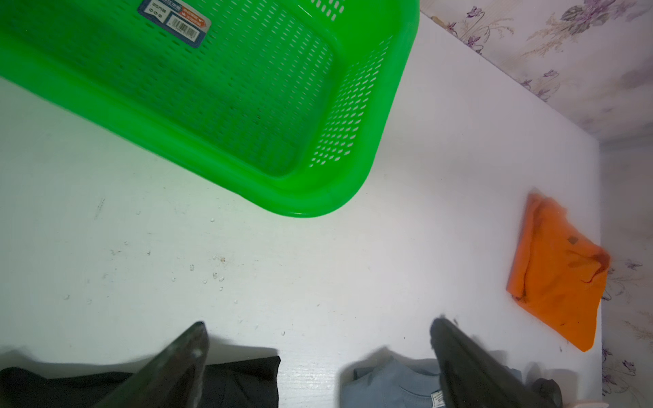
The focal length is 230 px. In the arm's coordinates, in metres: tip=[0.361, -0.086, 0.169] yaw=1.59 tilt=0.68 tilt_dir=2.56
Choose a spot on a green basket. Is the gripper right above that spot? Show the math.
Green basket: at (264, 108)
Spot straight below the gripper: (258, 264)
Offset right in the picture ≈ 0.003 m
Offset up in the picture ≈ 0.158 m
Picture right, in the arm's axes = (cos(yaw), sin(yaw)) = (cos(1.59), sin(1.59)) = (-0.019, 1.000)
Picture up, in the arm's axes = (-sin(yaw), cos(yaw)) = (-1.000, -0.019)
Move = offset right × picture right + offset up × picture up = 0.003 × (-0.019, 1.000) + 0.158 × (-1.000, -0.019) = (-0.158, 0.000) m
Target = tip + move = (0.361, -0.086) + (-0.158, 0.000) = (0.203, -0.086) m
Length of the move = √((-0.158)² + 0.000²) = 0.158 m
Lined up (within 0.02 m)? 0.158 ≥ 0.02, so no
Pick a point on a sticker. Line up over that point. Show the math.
Sticker: at (171, 14)
Spot straight below the gripper: (258, 264)
Offset right in the picture ≈ -0.087 m
Offset up in the picture ≈ 0.231 m
Picture right, in the arm's axes = (cos(yaw), sin(yaw)) = (cos(1.59), sin(1.59)) = (-0.019, 1.000)
Picture up, in the arm's axes = (-sin(yaw), cos(yaw)) = (-1.000, -0.019)
Move = offset right × picture right + offset up × picture up = -0.087 × (-0.019, 1.000) + 0.231 × (-1.000, -0.019) = (-0.229, -0.091) m
Target = tip + move = (0.361, -0.086) + (-0.229, -0.091) = (0.132, -0.177) m
Length of the move = √((-0.229)² + (-0.091)²) = 0.246 m
Already lined up (within 0.02 m)? 0.246 ≥ 0.02, so no
